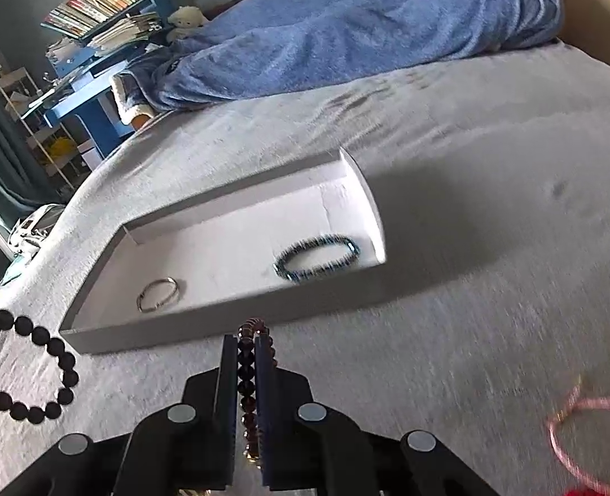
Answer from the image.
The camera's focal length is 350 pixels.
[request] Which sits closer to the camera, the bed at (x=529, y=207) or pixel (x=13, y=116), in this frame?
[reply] The bed at (x=529, y=207) is in front.
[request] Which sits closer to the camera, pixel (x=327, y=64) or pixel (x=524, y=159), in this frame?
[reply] Pixel (x=524, y=159) is in front.
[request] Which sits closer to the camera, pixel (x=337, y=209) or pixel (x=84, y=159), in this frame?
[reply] Pixel (x=337, y=209) is in front.
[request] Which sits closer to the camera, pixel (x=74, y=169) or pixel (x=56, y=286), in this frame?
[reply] Pixel (x=56, y=286) is in front.
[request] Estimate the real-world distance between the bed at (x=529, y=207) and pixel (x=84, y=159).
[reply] They're about 2267 millimetres apart.
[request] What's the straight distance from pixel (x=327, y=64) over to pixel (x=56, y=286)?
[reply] ~807 millimetres
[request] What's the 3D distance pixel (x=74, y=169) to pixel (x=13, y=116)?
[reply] It comes to 579 millimetres.
